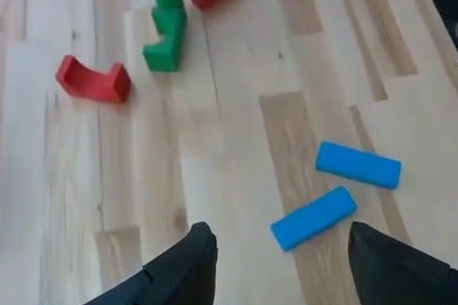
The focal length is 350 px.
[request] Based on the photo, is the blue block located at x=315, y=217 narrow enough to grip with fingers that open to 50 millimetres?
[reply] yes
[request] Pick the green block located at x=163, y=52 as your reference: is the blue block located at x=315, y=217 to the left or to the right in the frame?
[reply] right
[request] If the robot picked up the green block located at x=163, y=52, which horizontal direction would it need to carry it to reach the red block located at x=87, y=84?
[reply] left
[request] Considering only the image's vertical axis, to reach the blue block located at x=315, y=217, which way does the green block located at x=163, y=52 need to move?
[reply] down
